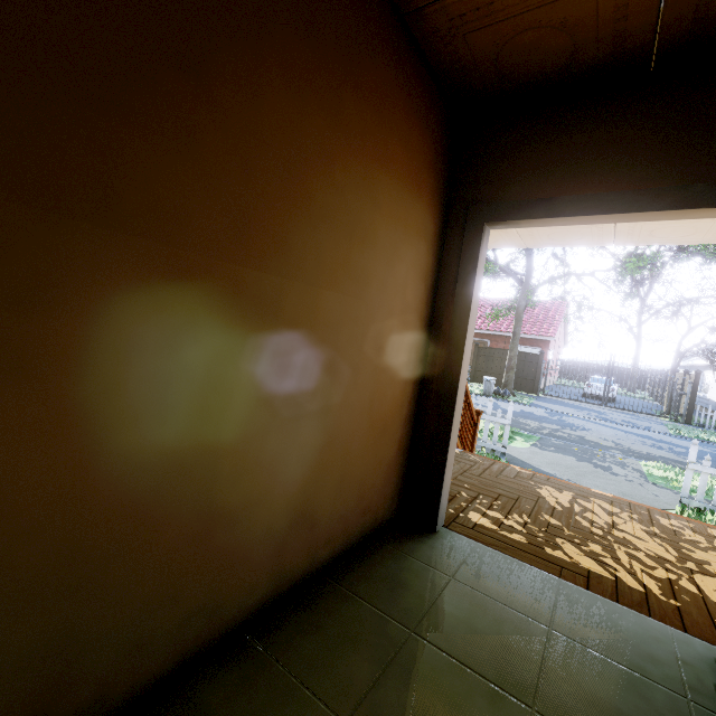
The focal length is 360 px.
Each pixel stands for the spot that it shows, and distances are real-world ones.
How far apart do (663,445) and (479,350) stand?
38.8ft

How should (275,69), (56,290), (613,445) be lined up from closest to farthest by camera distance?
(56,290), (275,69), (613,445)

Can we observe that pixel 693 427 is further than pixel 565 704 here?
Yes

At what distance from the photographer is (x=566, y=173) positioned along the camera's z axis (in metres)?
2.08

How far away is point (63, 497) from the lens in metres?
0.88

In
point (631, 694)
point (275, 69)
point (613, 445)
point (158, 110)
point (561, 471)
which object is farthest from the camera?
point (613, 445)

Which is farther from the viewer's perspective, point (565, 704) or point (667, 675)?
point (667, 675)

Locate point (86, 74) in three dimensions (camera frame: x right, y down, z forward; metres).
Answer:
(-0.60, -0.63, 0.80)

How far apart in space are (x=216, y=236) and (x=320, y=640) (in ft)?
5.33

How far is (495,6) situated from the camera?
1.59 m

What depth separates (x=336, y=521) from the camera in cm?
190

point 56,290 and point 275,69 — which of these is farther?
point 275,69

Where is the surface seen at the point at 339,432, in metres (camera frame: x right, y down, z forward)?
(-0.09, 0.37, 1.80)

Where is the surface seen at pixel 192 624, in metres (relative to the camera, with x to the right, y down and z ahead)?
(-0.58, 0.93, 1.25)

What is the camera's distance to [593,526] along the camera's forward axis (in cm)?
290

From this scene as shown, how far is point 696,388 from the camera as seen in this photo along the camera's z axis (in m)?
17.1

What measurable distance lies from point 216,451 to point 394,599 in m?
1.24

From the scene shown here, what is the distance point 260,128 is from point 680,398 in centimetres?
2307

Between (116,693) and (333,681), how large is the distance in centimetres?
71

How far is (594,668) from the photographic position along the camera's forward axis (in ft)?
5.05

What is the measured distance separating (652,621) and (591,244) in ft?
13.5

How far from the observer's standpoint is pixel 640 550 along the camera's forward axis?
2.61 metres

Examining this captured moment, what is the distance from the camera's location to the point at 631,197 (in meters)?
1.90
